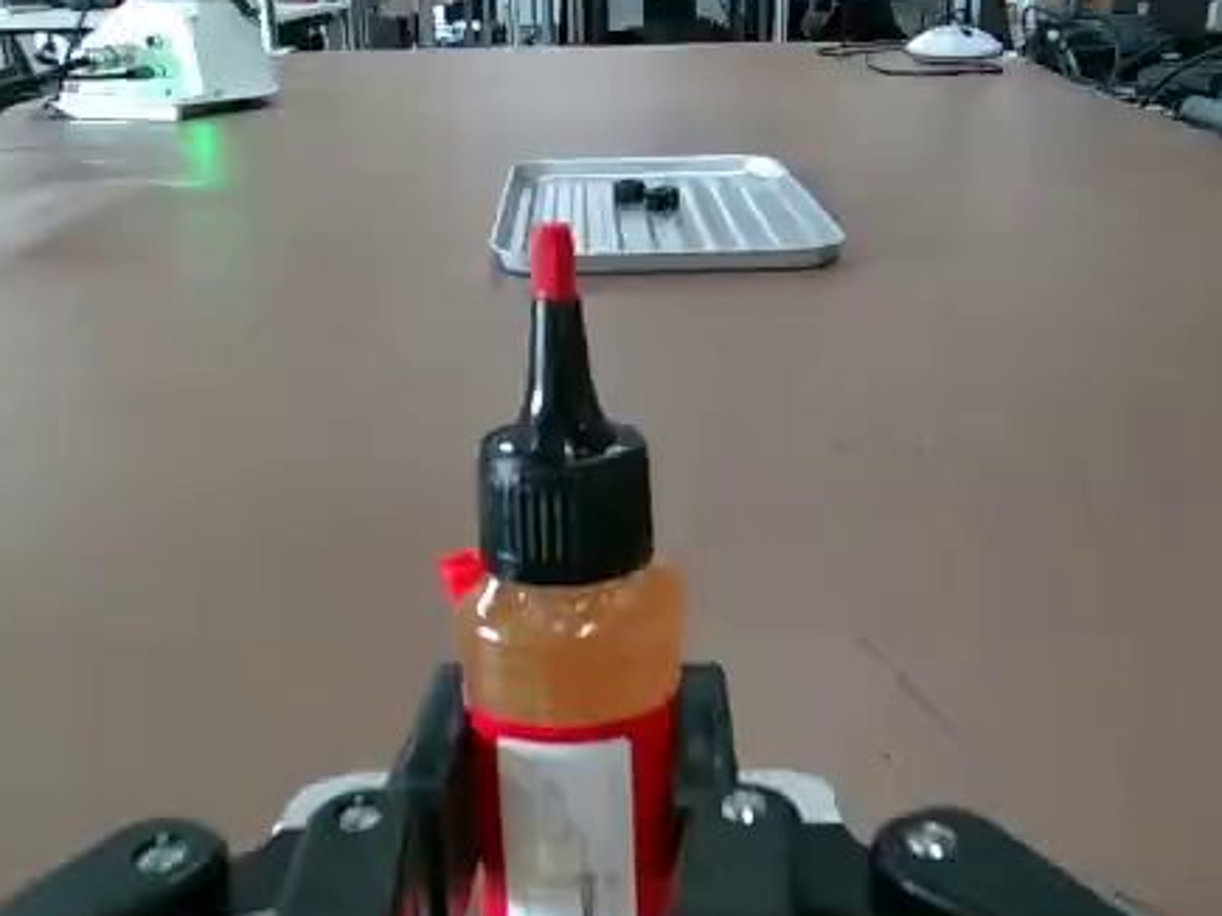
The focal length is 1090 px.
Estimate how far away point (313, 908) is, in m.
0.091
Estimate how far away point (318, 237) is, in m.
0.666
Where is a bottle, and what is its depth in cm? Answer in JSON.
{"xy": [566, 616], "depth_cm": 12.5}
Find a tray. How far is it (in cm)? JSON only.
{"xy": [745, 217], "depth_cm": 67.7}
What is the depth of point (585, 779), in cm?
12.6
